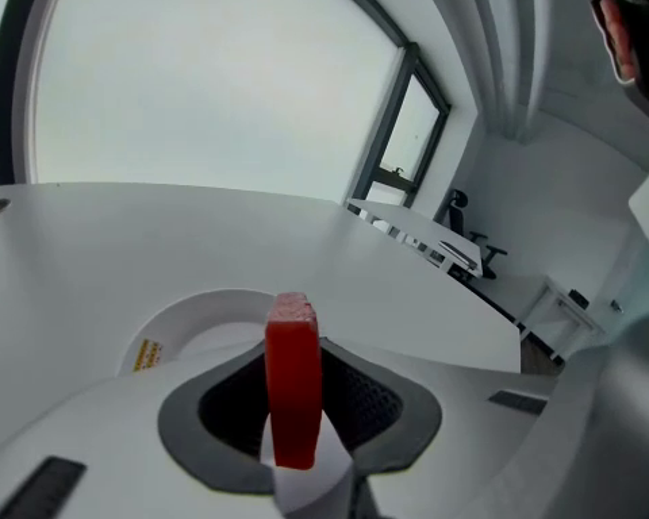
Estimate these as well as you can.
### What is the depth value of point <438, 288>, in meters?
0.381 m

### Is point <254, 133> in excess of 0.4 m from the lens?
Yes

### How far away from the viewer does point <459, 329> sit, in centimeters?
29.0 cm

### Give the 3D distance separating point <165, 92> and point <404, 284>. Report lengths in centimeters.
85.5 cm

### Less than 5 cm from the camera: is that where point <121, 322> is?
No

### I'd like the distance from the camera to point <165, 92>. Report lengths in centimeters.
40.4 cm

